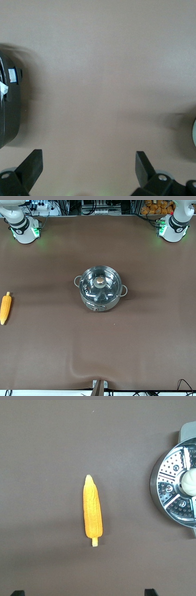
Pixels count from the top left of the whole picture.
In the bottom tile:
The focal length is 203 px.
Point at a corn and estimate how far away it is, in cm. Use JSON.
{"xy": [93, 514], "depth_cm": 57.0}
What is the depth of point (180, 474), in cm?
58.7
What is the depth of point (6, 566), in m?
0.642
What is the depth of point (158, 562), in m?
0.633
